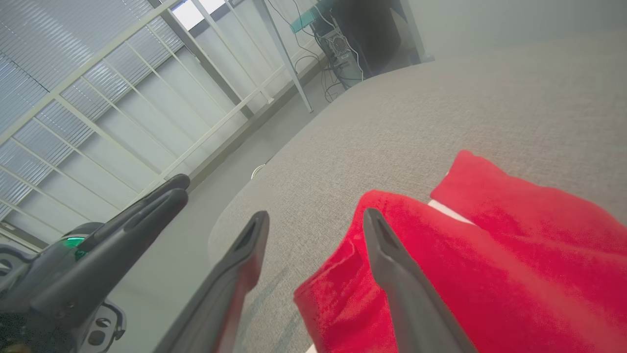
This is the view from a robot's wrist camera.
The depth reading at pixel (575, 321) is 105 millimetres.
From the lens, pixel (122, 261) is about 111 millimetres away.
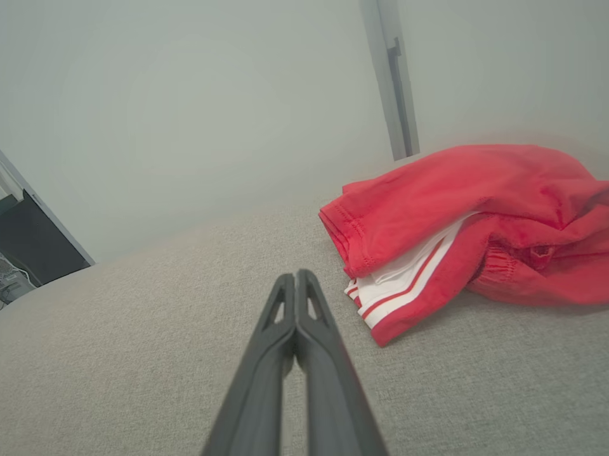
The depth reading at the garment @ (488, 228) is 209 millimetres.
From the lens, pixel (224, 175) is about 838 millimetres away.
